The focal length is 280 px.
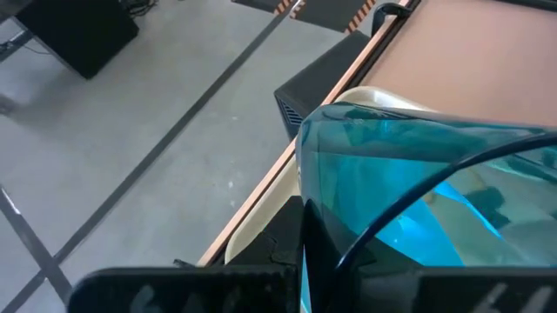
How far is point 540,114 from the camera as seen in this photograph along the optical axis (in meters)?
0.521

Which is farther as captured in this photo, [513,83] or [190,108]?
[190,108]

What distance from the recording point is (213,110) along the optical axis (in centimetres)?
202.9

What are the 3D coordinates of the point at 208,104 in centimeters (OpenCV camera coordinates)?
(-53.4, -40.1, 207.2)

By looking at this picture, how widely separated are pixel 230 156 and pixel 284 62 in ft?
2.771

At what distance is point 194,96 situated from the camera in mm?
2151

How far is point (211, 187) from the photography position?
1.718 metres

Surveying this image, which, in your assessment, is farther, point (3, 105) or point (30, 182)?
point (3, 105)

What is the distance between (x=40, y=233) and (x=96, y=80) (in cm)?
141.3

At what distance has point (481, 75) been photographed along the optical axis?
0.595 m

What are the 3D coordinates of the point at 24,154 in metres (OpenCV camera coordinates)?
(-2.110, -0.040, 2.295)

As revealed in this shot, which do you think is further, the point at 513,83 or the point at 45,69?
the point at 45,69

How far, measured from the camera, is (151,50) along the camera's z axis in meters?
2.580

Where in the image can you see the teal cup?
(418, 183)

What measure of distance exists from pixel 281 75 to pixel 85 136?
1634mm

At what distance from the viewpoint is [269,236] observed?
7.2 cm

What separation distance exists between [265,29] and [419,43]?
1907mm

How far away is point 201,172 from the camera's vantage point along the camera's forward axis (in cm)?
178.7
